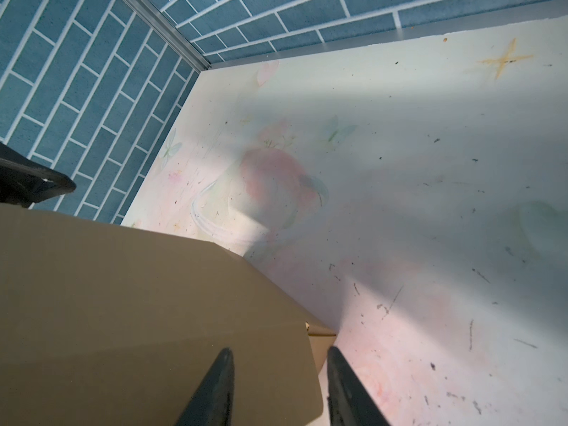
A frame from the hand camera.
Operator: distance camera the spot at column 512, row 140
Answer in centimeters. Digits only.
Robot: 18.6
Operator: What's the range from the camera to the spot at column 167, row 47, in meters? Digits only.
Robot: 0.641
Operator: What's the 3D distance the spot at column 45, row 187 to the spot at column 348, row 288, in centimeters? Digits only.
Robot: 29.5
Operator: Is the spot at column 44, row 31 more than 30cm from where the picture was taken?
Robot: Yes
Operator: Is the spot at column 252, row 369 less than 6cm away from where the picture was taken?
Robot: No
